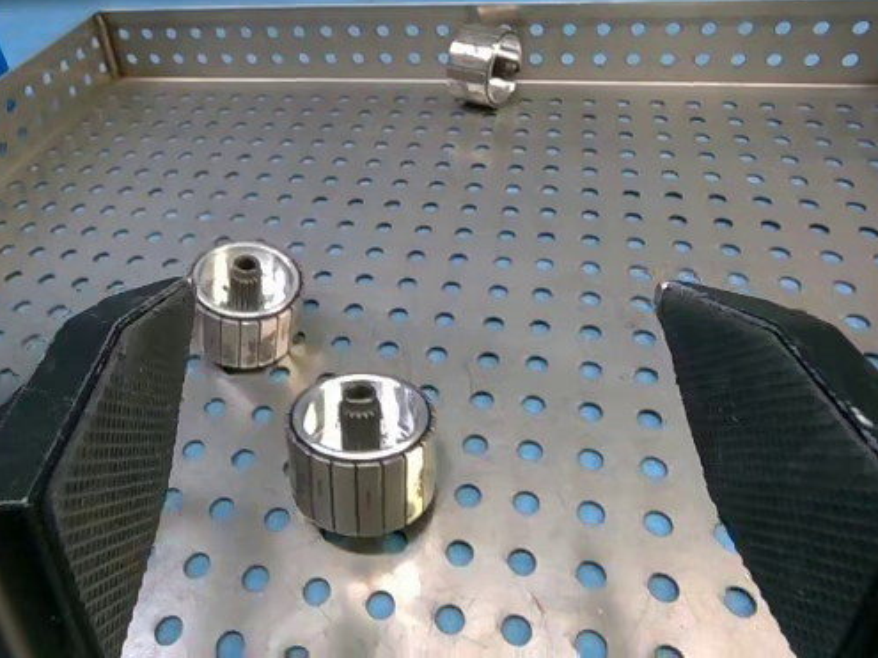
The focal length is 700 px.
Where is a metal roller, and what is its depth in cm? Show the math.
Position in the image: (359, 428)
Endpoints: (361, 375), (361, 536)
Size in the image = 536 - 375 = 161 px
Actual size ~ 3.7 cm
Distance = focal length * actual size / size in the image = 700 * 3.7 / 161 = 16.1 cm
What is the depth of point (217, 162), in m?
0.31
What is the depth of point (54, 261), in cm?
26.2
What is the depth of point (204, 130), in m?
0.34
